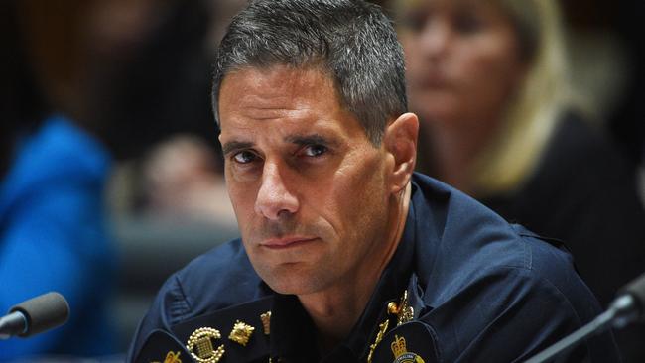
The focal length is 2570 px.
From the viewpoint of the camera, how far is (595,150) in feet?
26.2

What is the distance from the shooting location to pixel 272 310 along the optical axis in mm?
4973

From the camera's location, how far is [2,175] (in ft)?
25.7

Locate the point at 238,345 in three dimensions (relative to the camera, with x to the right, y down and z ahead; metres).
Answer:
(-0.16, 0.32, 4.98)

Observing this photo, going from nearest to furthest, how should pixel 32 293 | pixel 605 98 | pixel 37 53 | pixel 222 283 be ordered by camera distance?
pixel 222 283
pixel 32 293
pixel 605 98
pixel 37 53

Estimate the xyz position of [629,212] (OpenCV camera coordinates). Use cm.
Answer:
(92, 9, 766)

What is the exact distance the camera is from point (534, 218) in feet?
25.3

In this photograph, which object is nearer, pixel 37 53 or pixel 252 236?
pixel 252 236

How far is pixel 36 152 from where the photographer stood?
26.1 ft

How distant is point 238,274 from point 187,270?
7.1 inches

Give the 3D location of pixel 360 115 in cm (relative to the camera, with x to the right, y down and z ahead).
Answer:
(7, -12, 459)

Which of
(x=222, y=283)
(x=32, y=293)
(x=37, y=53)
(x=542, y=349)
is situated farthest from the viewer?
(x=37, y=53)

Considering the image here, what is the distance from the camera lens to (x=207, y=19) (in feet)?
40.6

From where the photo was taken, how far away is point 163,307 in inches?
205

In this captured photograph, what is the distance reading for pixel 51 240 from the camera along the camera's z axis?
25.5 feet

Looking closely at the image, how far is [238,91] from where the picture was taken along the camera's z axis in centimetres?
464

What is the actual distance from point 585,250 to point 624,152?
3127 mm

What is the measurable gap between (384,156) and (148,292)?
574 centimetres

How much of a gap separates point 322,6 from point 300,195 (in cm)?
36

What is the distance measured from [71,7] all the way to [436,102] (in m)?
5.85

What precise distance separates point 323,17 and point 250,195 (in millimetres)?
352

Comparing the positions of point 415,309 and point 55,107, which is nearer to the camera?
point 415,309

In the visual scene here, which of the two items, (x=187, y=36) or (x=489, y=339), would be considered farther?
(x=187, y=36)
